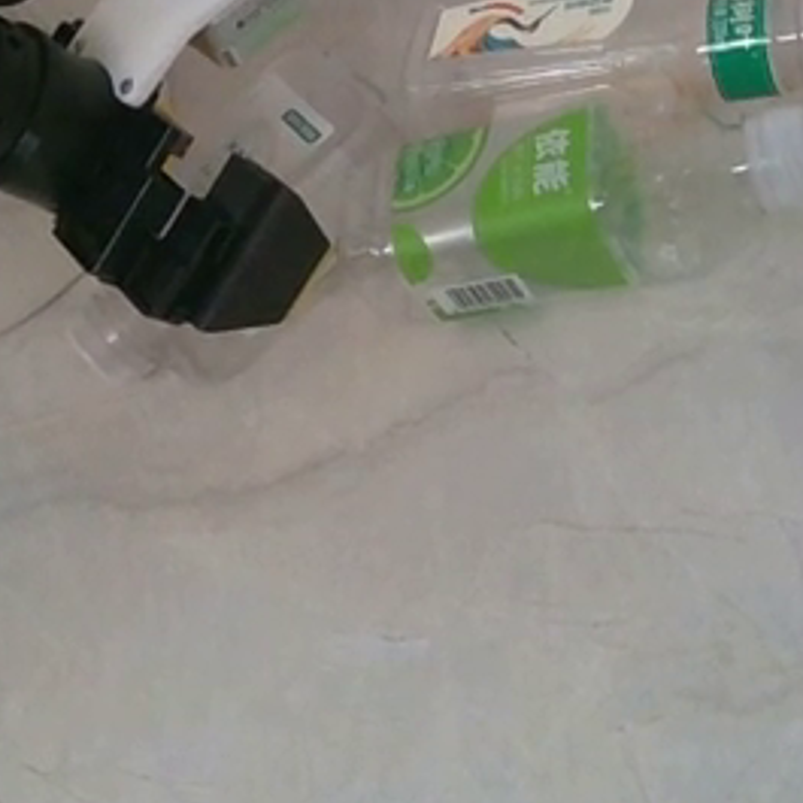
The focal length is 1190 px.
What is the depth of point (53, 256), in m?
0.579
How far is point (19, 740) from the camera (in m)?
0.451
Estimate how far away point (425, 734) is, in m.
0.368
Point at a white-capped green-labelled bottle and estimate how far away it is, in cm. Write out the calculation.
Location: (595, 189)
Endpoints: (583, 95), (616, 286)
Size in the image = sqrt((616 - 583)^2 + (286 - 95)^2) = 194 px
Real size: about 6.7 cm
Depth = focal length * real size / size in the image = 1190 * 6.7 / 194 = 41.1 cm
